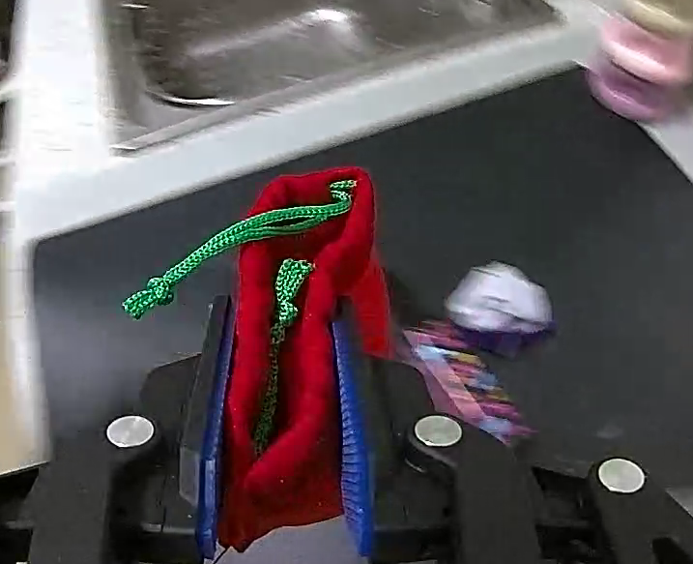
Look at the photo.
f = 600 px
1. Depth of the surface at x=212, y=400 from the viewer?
about 8.7 centimetres
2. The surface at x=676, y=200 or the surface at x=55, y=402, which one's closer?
the surface at x=55, y=402
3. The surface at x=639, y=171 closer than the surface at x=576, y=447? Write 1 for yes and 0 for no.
0
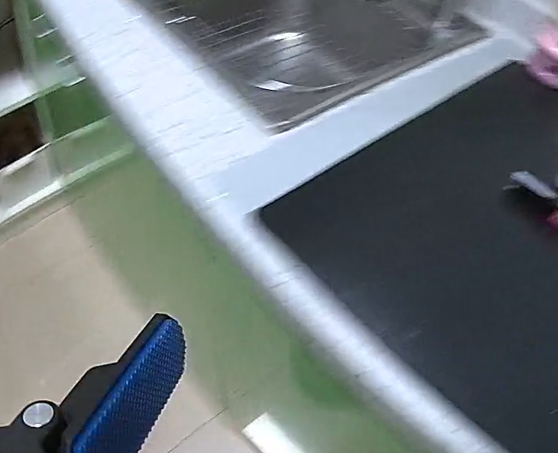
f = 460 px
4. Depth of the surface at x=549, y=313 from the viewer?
about 30.6 centimetres
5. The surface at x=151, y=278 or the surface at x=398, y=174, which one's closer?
the surface at x=398, y=174
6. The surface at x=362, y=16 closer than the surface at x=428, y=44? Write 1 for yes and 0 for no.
0
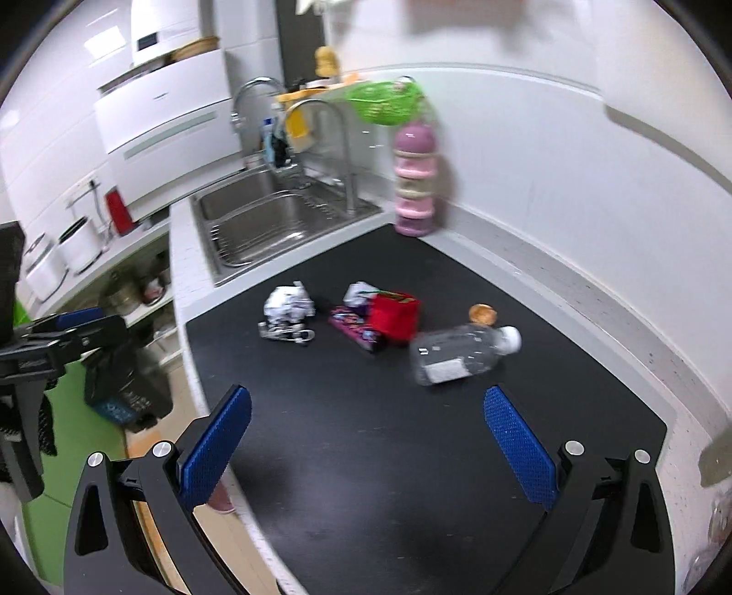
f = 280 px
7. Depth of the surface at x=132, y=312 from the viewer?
about 107.4 centimetres
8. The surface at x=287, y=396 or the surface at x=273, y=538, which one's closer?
the surface at x=273, y=538
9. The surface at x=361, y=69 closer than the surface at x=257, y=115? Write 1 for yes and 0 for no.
1
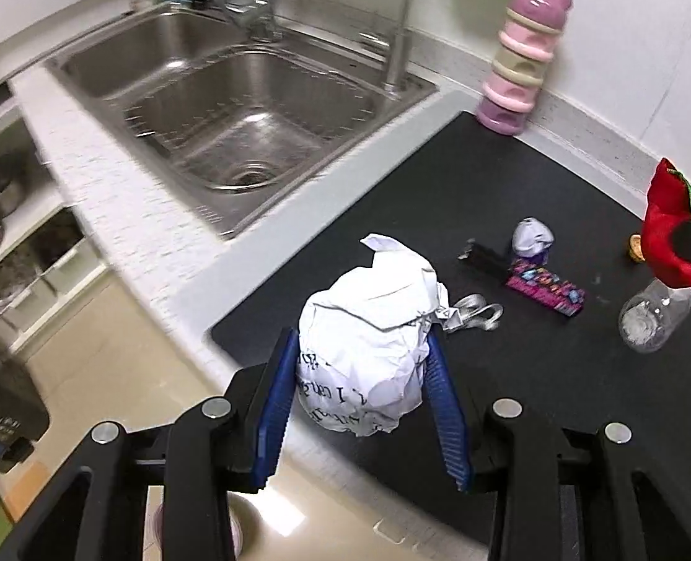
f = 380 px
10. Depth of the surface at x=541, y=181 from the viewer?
about 41.9 centimetres
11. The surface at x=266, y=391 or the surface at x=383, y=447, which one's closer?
the surface at x=266, y=391
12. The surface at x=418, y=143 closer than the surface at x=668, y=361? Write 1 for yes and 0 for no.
0
